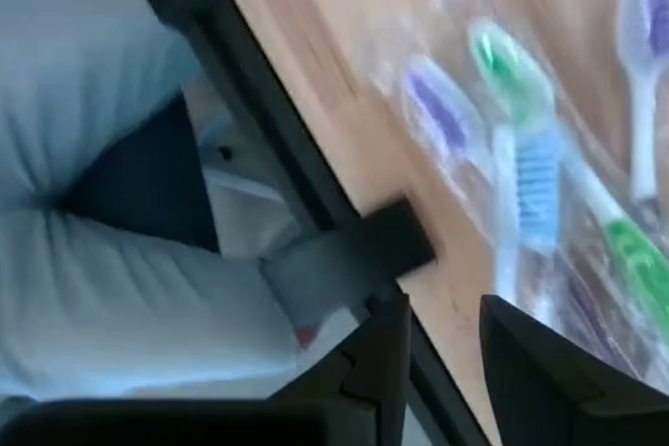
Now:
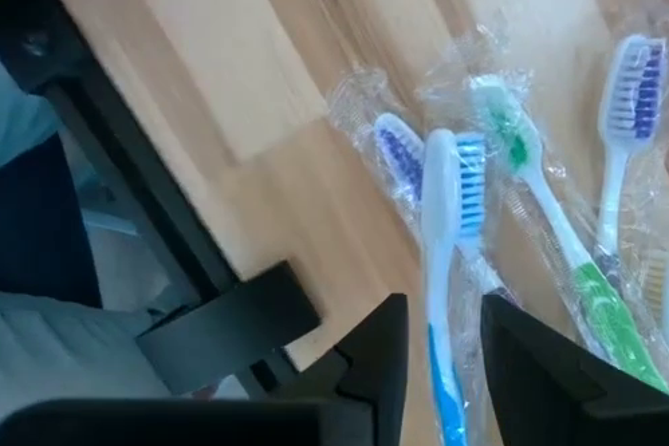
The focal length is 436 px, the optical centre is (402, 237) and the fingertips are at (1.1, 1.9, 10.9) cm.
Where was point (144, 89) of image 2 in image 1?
[269, 17]
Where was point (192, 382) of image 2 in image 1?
[307, 316]
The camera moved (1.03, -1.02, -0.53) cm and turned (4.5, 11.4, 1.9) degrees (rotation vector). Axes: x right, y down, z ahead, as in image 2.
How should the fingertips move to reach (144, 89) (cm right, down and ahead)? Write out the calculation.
Match in image 1: (269, 17)
Lens distortion: small
Without the rotation = (269, 17) rotated by (-4.5, -11.4, -1.9) degrees = (166, 48)
Shift in y = 48 − 89 = -41 px
Pixels from centre = 48 − 237 = -189 px
Depth = (focal length × move down − pixels from centre × move ahead) / shift = (436 × (-1.02) − (-189) × (-0.53)) / (-41) = (-444.72 − 100.17) / (-41) = -544.89 / (-41) = 13.3 cm
Right of the camera ≈ -8.0 cm
Down from the camera ≈ -4.6 cm
From the fingertips = (right, down, depth) − fingertips = (-8.0, -4.6, 13.3) − (1.1, 1.9, 10.9) = (-9.1, -6.5, 2.4) cm
If I closed now, would that point be between the fingertips? no
